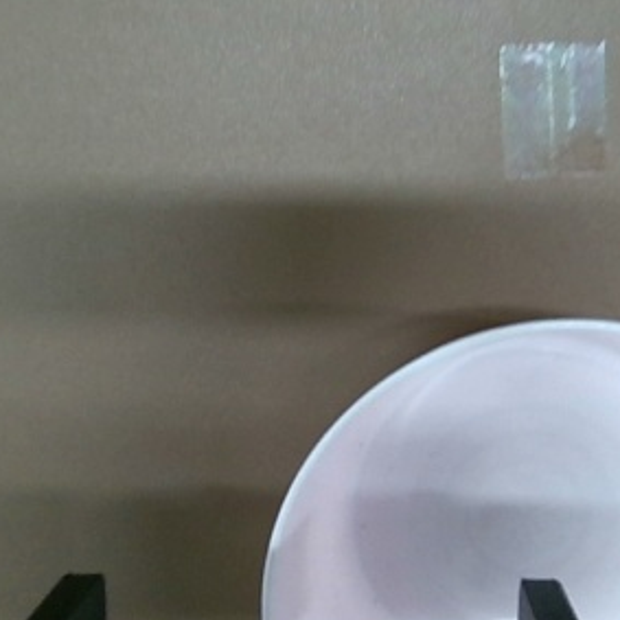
Q1. Find the depth of the small pale scrap seen at 550,79. Reply in plain English.
A1. The depth is 194 mm.

Q2. What gripper opening do I need for the small pale scrap seen at 550,79? Reply in plain English.
A2. 24 mm, roughly.

